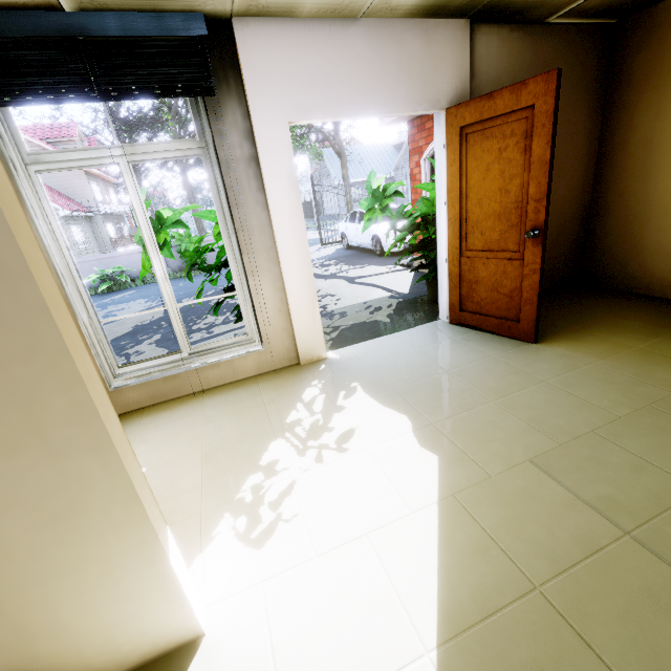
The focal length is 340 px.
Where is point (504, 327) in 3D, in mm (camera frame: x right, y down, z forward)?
(1657, -77, 3283)

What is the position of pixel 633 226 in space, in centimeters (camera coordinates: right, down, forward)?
(334, -122, 376)

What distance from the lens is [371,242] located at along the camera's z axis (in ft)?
35.7

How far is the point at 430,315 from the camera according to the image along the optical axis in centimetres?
418

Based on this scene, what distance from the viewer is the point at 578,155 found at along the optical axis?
12.6 ft

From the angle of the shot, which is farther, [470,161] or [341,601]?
[470,161]

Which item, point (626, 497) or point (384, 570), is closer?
point (384, 570)

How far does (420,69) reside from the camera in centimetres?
291

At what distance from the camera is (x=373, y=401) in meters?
2.61

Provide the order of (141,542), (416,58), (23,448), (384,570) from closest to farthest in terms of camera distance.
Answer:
1. (23,448)
2. (141,542)
3. (384,570)
4. (416,58)

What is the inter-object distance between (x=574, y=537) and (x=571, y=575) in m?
0.18

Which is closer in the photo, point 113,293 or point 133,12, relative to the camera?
point 133,12

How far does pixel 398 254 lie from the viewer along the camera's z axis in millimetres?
10516

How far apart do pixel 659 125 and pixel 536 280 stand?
7.36ft

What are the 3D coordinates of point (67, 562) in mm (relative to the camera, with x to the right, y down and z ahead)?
(-810, 686, 1015)

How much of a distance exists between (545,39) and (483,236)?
2044mm

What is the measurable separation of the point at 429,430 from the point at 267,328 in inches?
68.5

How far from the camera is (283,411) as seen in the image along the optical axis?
2.65m

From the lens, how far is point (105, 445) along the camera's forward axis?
0.95 m

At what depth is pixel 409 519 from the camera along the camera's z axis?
1631 mm

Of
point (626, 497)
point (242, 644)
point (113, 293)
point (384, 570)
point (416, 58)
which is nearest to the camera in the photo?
point (242, 644)

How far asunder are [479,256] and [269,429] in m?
2.53

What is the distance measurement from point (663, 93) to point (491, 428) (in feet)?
12.6
